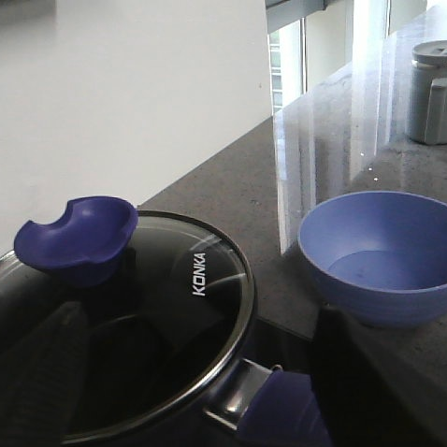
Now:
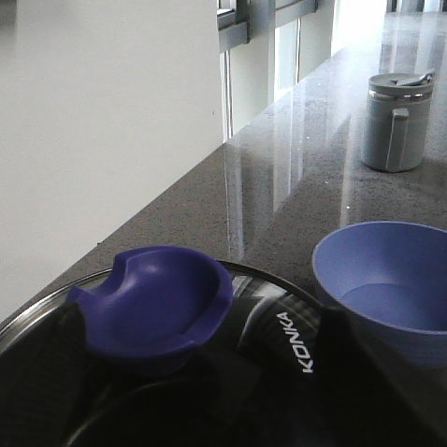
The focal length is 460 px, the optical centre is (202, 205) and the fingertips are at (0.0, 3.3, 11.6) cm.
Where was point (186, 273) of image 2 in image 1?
[109, 216]
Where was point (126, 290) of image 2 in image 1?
[68, 226]
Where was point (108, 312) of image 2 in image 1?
[50, 240]
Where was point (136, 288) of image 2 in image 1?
[73, 225]
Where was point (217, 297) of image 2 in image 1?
[120, 232]
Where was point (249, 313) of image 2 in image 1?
[181, 252]
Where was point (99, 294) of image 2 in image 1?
[48, 227]
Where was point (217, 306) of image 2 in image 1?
[118, 238]
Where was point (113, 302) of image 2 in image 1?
[56, 234]
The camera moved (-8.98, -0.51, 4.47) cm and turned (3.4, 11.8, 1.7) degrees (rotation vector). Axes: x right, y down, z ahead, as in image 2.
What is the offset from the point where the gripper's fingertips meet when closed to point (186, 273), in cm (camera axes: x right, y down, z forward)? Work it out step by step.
Match in image 1: (109, 216)
Lens distortion: small
Corrected for the turn = (109, 216) rotated by (-3.4, -11.8, -1.7) degrees = (5, 250)
Shift in x = 5 - 186 = -181 px
Pixels from centre = 5 - 202 = -197 px
Depth = (focal length * move right - pixels from centre * move ahead) / shift = (460 * (-8.98) - (-197) * 4.47) / (-181) = (-4130.8 - (-880.59)) / (-181) = -3250.21 / (-181) = 18.0 cm
Right of the camera = (x - centre x) * depth / focal length = (186 - 202) * 18.0 / 460 = -0.6 cm
Down from the camera = (y - centre y) * depth / focal length = (273 - 205) * 18.0 / 460 = 2.7 cm
Offset = (right, down, depth) - fingertips = (-0.6, 2.7, 18.0) - (0.0, 3.3, 11.6) = (-0.6, -0.6, 6.4) cm
If I closed now, would that point be between the fingertips? no
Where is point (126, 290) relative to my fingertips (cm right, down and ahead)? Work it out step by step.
Match in image 1: (68, 226)
Lens distortion: small
Corrected for the turn = (68, 226) rotated by (-3.4, -11.8, -1.7) degrees = (-43, 262)
Shift in x = -43 - 126 = -169 px
Pixels from centre = -43 - 202 = -245 px
Depth = (focal length * move right - pixels from centre * move ahead) / shift = (460 * (-8.98) - (-245) * 4.47) / (-169) = (-4130.8 - (-1095.15)) / (-169) = -3035.65 / (-169) = 18.0 cm
Right of the camera = (x - centre x) * depth / focal length = (126 - 202) * 18.0 / 460 = -3.0 cm
Down from the camera = (y - centre y) * depth / focal length = (290 - 205) * 18.0 / 460 = 3.3 cm
Offset = (right, down, depth) - fingertips = (-3.0, 3.3, 18.0) - (0.0, 3.3, 11.6) = (-3.0, 0.0, 6.4) cm
If I closed now, would that point be between the fingertips? no
